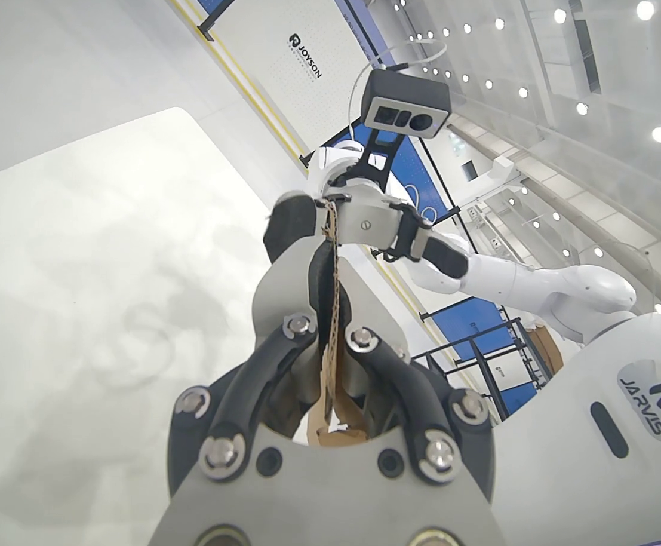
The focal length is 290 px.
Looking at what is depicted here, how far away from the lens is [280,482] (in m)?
0.057

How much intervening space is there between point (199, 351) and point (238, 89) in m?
2.793

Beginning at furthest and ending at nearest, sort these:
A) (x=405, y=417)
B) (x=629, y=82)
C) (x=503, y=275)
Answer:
(x=629, y=82), (x=503, y=275), (x=405, y=417)

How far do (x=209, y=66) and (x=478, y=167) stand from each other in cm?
545.0

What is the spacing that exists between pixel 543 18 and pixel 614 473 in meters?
5.324

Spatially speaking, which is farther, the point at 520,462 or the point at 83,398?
the point at 520,462

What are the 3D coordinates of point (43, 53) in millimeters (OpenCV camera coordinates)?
(-1130, -859, 976)

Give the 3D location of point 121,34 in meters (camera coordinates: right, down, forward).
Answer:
(-1.153, -1.310, 1.419)

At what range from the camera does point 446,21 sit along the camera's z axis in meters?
4.999

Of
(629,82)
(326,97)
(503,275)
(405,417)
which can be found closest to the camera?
(405,417)

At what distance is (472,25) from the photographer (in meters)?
4.587

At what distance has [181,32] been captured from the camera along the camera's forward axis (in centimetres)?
201.6

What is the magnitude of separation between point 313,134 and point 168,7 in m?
1.513

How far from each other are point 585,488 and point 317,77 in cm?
297.6

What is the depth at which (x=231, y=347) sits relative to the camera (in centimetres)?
41.3

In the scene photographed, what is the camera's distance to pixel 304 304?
0.326 feet

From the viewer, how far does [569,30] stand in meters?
3.139

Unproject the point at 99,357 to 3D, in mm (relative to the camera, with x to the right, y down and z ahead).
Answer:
(-218, 80, 265)

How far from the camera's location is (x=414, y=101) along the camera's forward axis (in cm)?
20.6

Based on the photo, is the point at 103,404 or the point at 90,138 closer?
the point at 103,404

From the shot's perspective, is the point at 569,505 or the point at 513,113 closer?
the point at 569,505

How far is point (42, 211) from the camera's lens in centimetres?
26.7

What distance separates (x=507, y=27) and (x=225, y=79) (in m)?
4.520
